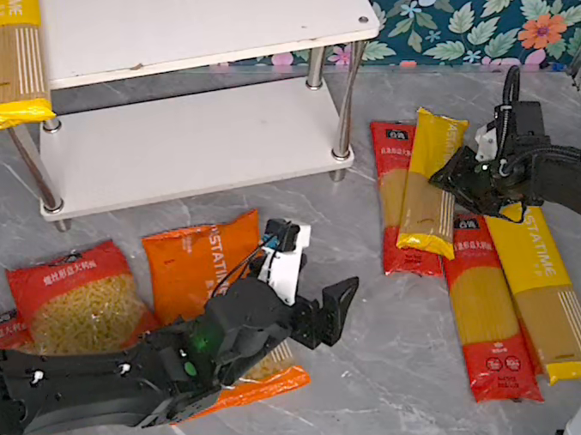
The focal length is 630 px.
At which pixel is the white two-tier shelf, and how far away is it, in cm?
(238, 68), 126.7 cm
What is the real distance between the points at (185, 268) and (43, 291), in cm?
20.2
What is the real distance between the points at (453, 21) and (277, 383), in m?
0.733
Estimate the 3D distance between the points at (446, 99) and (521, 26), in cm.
19.7
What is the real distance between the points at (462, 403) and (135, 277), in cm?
49.6
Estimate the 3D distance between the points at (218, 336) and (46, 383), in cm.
16.9
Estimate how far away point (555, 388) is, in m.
0.838
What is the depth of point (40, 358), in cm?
51.0
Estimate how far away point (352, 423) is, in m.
0.831
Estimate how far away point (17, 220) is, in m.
1.031
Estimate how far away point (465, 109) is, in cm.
117.0
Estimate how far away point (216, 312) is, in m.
0.607
